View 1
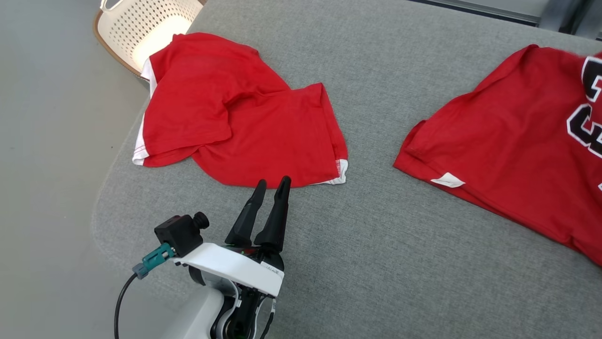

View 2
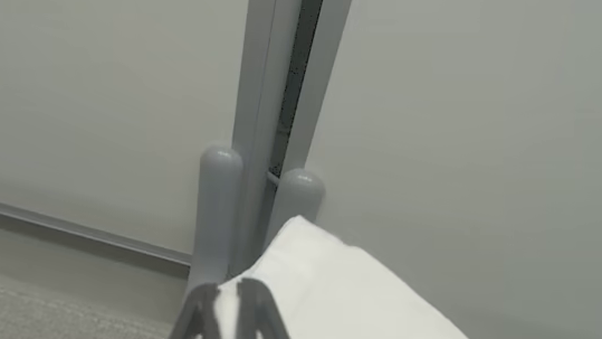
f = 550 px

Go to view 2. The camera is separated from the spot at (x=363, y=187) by 17.5 inches.
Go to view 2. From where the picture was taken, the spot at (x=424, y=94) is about 15.4 inches away.
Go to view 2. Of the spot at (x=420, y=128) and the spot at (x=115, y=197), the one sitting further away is the spot at (x=115, y=197).
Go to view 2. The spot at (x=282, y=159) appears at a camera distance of 17.9 inches.
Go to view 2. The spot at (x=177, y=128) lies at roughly 17.5 inches from the camera.
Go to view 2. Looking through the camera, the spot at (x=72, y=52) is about 16.5 inches away.
